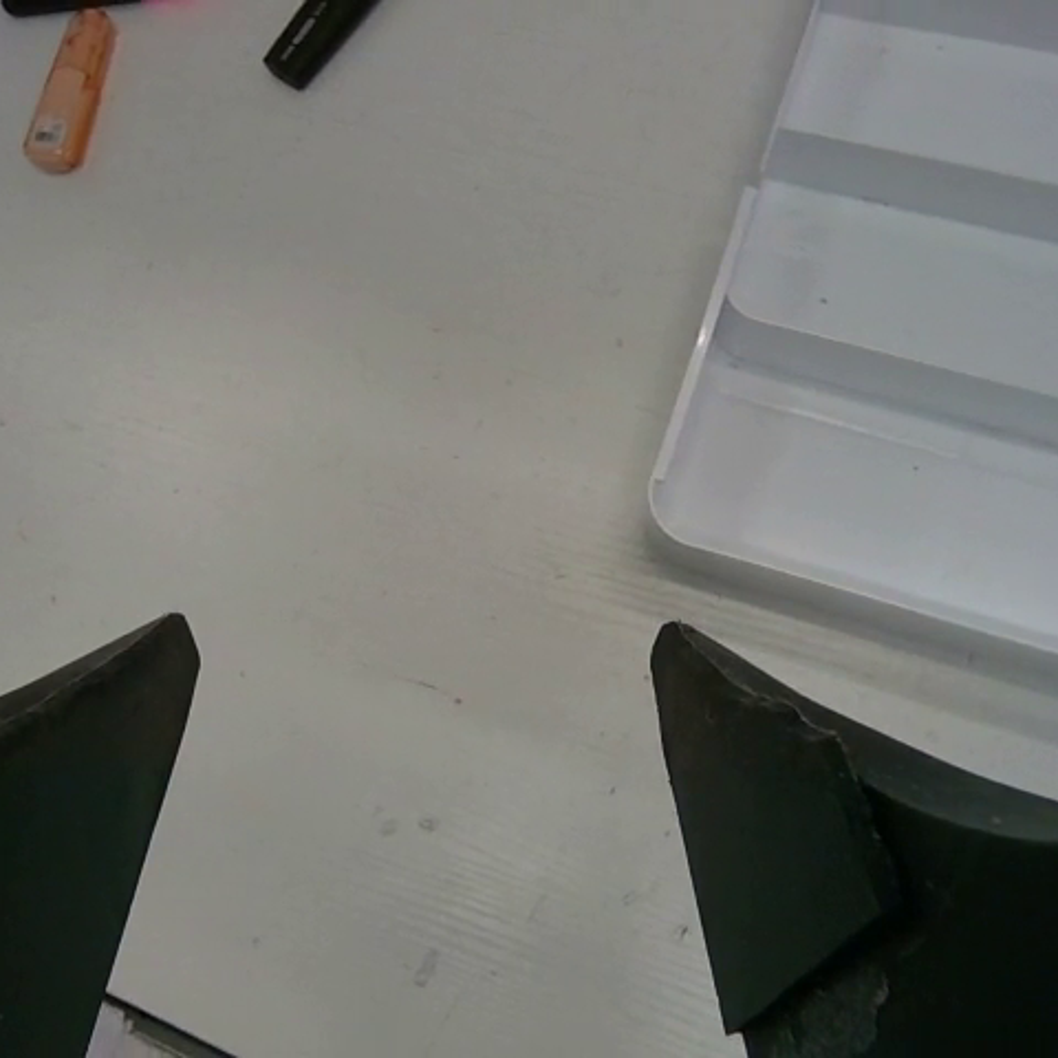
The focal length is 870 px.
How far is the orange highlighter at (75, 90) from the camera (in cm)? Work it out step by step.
Actual size ≈ 2.5 cm
Edges: (47, 82), (100, 98)
Size in the image = sqrt((100 - 47)^2 + (98 - 82)^2) = 55 px
Depth = focal length * actual size / size in the image = 870 * 2.5 / 55 = 39.5 cm
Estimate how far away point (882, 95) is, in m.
0.350
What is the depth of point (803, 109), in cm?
35.5
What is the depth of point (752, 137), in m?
0.361
